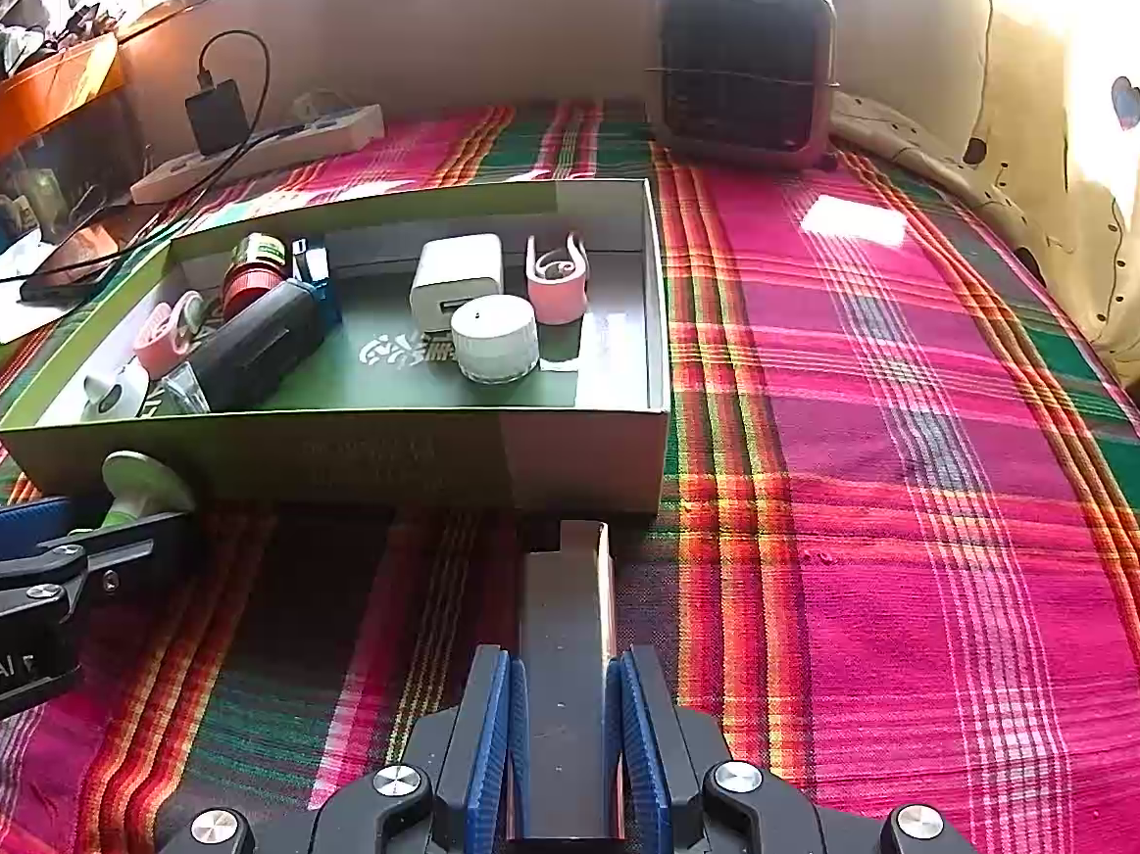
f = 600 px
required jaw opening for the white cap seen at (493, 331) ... 2.6 cm
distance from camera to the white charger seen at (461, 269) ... 20.1 cm
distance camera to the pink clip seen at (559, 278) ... 21.2 cm
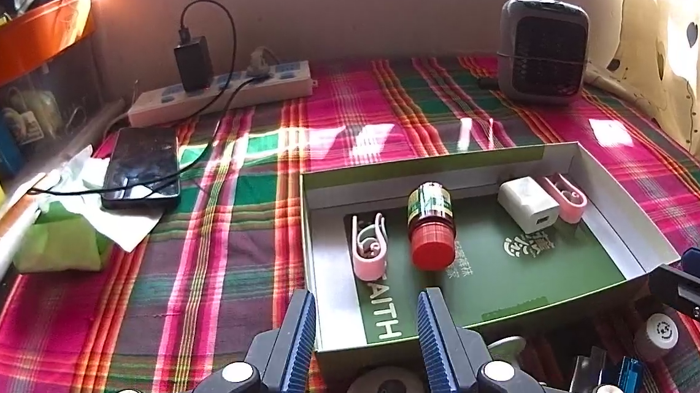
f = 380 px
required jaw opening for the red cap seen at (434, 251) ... 2.6 cm
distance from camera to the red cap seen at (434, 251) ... 22.4 cm
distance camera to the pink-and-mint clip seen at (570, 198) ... 27.2 cm
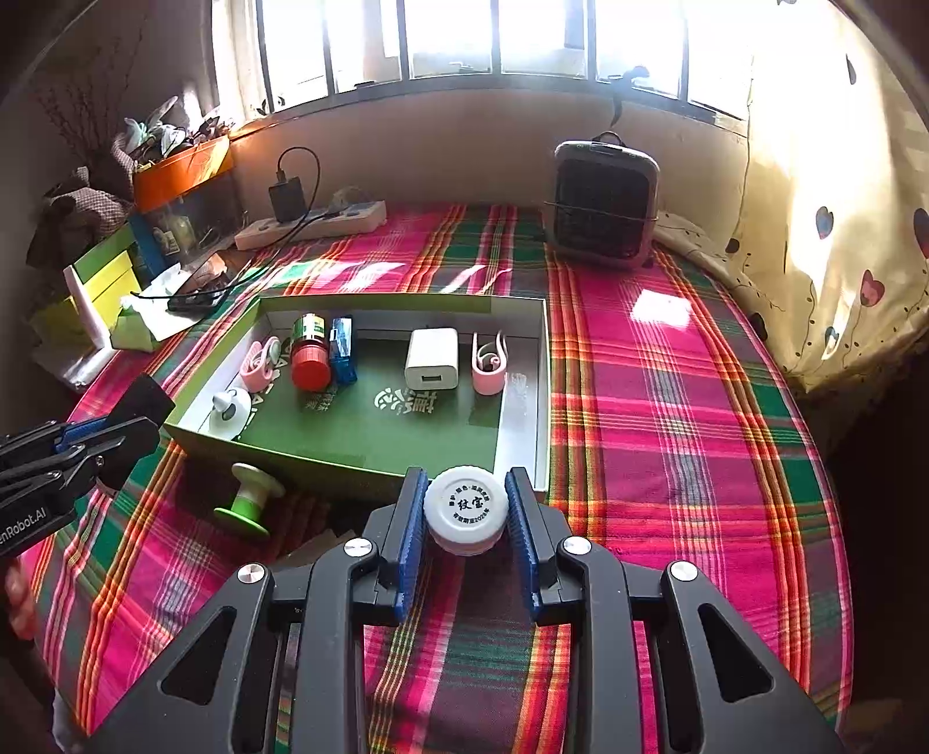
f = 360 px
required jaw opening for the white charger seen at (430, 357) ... 3.2 cm
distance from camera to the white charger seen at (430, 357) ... 22.0 cm
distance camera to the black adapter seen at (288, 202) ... 44.7 cm
